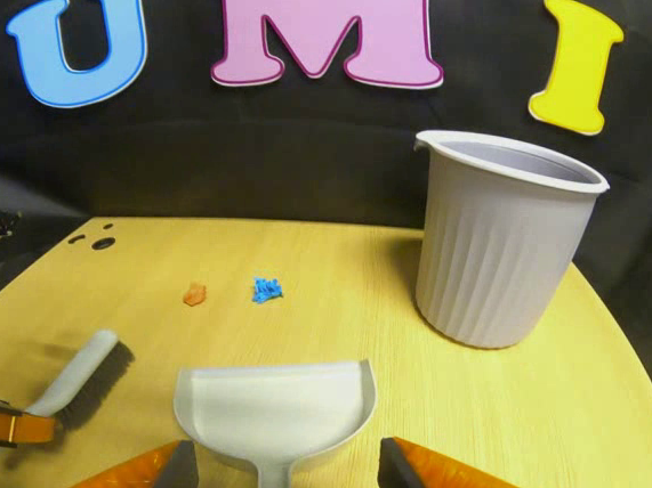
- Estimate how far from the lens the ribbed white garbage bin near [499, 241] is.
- 13.6 inches
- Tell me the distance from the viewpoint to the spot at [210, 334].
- 17.6 inches
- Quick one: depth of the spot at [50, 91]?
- 20.4 inches
